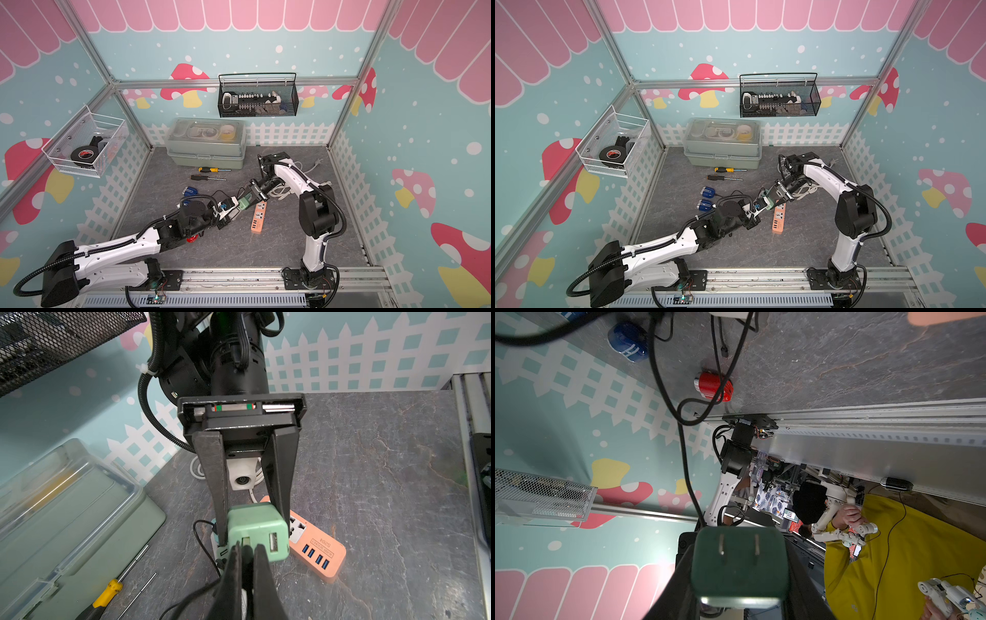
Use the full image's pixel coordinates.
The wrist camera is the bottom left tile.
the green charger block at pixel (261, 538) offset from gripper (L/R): 1 cm to the right
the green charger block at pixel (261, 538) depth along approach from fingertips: 2 cm
